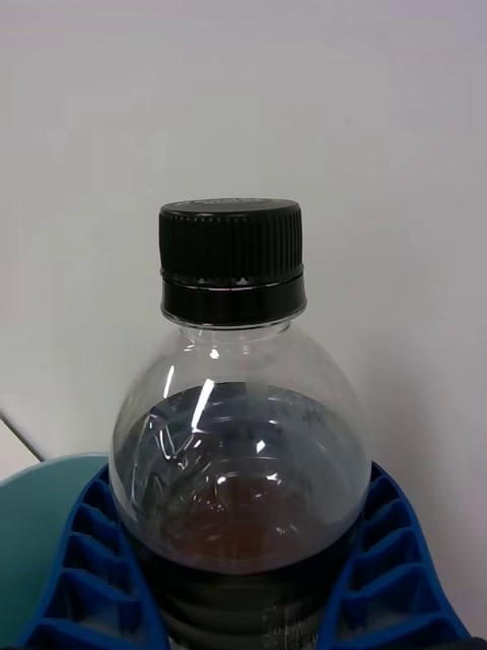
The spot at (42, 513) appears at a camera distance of 13.0 in.
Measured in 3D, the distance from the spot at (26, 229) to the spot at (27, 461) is 17.1 in.
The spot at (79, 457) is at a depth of 13.2 in.
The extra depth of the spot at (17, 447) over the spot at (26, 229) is 11.7 in.
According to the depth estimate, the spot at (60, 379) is 18.8 in from the camera.
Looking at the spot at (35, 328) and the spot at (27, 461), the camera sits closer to the spot at (35, 328).
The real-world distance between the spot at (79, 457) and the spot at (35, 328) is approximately 8.1 in.
